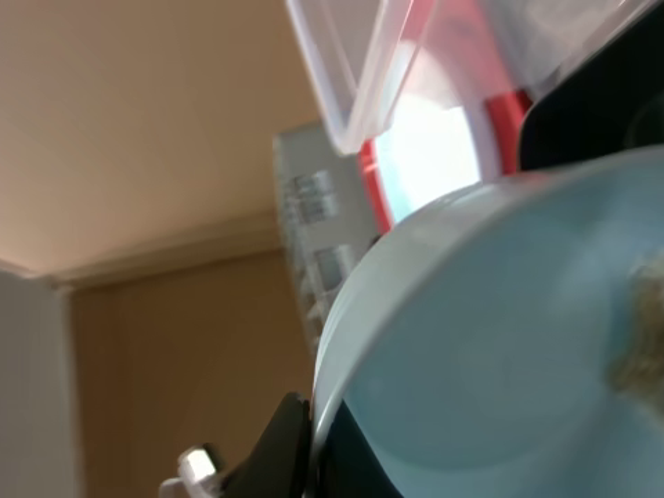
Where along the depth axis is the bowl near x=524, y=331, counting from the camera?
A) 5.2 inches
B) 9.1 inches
A
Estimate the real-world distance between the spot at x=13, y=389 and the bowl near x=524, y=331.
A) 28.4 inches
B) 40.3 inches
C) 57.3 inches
C
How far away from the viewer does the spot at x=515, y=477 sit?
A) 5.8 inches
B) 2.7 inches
A
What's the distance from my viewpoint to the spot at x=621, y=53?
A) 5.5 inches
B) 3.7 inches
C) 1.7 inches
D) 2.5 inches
A
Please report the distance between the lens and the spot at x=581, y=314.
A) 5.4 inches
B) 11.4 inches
A
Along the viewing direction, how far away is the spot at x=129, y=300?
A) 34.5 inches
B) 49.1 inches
B
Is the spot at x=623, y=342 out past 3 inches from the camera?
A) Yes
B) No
A
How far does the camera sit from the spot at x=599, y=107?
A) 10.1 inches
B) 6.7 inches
B
